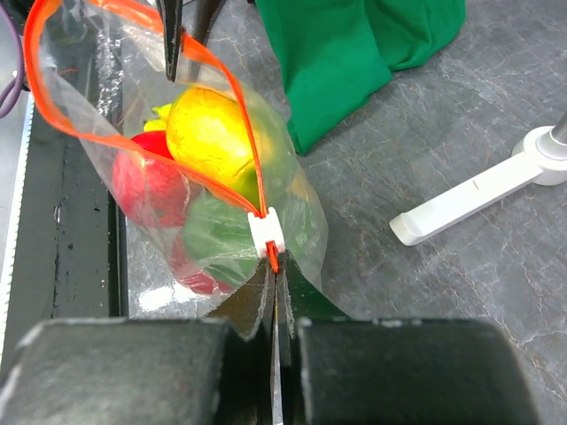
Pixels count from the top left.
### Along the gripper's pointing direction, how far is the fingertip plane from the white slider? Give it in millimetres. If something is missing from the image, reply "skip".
10 millimeters

